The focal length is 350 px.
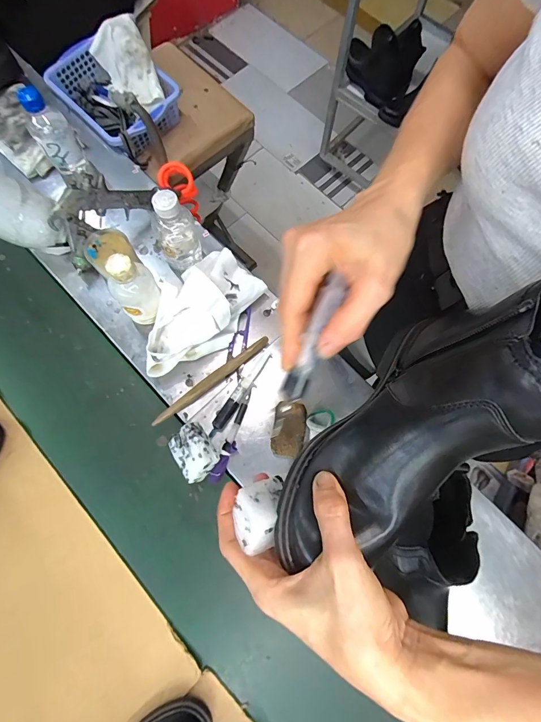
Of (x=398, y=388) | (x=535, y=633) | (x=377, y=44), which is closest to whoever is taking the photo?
(x=398, y=388)

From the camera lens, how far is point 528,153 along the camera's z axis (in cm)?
18.3

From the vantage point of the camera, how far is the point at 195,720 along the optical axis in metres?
0.427

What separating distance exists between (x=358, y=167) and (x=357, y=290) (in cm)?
166.4

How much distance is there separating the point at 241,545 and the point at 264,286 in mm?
371

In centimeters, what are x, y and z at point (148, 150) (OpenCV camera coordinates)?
(-23.9, -41.2, 67.0)

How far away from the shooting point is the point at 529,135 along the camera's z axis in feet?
0.593

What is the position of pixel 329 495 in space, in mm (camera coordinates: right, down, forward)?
(38, 86, 233)

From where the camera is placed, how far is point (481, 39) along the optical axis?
0.285 metres

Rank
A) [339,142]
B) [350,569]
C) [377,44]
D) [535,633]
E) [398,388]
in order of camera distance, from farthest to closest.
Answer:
[339,142] → [377,44] → [535,633] → [398,388] → [350,569]

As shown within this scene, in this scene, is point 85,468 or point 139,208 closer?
point 85,468

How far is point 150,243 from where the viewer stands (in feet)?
1.886

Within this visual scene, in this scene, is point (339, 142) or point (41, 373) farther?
point (339, 142)

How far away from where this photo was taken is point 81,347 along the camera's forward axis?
0.554m

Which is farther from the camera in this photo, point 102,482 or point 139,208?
point 139,208

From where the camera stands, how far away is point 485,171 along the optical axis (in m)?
0.208

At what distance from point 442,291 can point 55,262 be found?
23.31 inches

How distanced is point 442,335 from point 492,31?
0.259 metres

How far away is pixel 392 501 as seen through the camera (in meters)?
0.233

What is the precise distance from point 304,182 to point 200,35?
109.1cm

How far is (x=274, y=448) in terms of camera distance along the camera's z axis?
0.488 meters

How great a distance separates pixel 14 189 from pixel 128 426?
0.362m

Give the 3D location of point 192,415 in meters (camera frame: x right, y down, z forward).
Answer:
(-0.110, 0.076, 0.507)
